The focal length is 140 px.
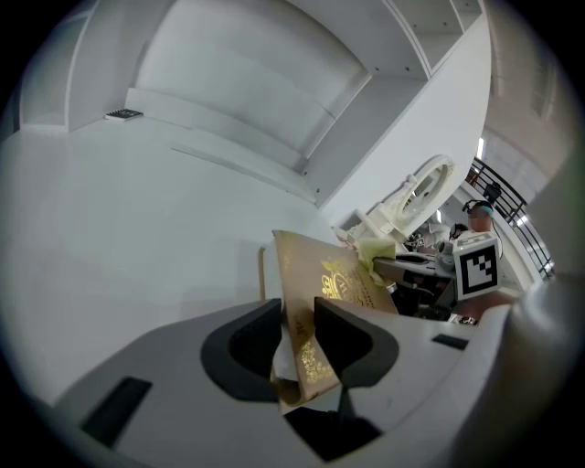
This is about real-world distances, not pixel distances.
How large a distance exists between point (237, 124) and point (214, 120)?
7.4 cm

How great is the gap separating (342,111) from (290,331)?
0.647 meters

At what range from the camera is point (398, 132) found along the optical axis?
27.6cm

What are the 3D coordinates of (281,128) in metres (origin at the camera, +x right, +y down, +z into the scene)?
(-0.046, -0.369, 0.422)

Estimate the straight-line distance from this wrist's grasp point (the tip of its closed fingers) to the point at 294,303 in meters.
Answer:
0.010

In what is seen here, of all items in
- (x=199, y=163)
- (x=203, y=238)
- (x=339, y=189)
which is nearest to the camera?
(x=203, y=238)

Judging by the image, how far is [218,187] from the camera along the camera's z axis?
21.5 centimetres

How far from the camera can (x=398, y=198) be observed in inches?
33.02

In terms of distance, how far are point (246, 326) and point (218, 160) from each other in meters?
0.322

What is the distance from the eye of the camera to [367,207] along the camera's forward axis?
89.8 cm

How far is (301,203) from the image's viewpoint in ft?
1.211

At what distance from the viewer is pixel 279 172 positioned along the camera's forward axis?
0.406 metres

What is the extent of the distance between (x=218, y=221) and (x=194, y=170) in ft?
0.431

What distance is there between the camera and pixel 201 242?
137 mm

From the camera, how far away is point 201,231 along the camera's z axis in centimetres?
14.6

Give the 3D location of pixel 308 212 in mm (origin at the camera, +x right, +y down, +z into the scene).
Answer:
(36, -52, 357)

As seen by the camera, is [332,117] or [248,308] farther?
[332,117]

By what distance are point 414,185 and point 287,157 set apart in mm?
907

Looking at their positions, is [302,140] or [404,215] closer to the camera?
[302,140]

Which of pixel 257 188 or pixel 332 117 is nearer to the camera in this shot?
pixel 257 188

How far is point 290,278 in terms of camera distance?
12.0 centimetres

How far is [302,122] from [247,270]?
525 mm

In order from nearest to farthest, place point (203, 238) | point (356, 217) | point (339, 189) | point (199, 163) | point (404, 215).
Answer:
point (203, 238), point (199, 163), point (339, 189), point (356, 217), point (404, 215)

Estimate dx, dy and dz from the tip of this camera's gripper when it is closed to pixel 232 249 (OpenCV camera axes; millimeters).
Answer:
(-83, -32, 46)

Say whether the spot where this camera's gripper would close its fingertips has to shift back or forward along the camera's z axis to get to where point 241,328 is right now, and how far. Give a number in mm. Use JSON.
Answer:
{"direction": "back", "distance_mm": 56}

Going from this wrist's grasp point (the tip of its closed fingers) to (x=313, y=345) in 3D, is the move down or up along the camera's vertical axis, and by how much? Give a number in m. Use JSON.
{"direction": "down", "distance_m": 0.040}

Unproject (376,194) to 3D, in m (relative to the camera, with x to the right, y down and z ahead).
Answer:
(0.534, -0.250, 0.814)
